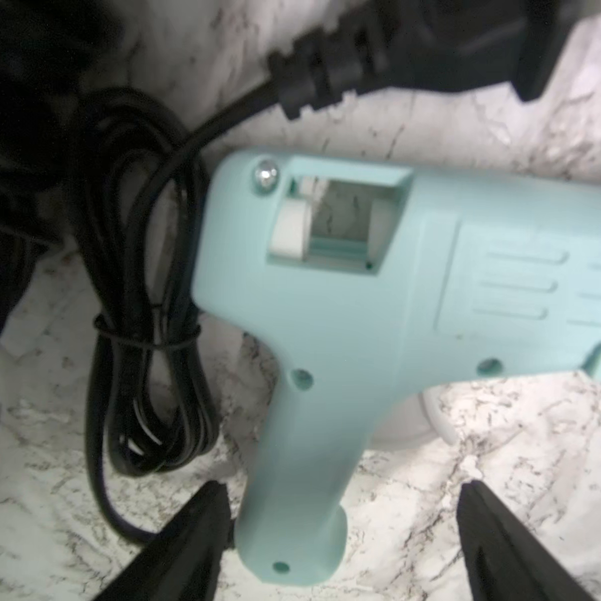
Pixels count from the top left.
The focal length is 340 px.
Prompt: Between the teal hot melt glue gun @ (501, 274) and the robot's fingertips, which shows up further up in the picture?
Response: In the picture, the teal hot melt glue gun @ (501, 274) appears further up.

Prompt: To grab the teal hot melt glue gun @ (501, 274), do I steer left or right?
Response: Right, I think.

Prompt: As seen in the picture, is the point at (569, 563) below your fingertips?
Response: Yes.

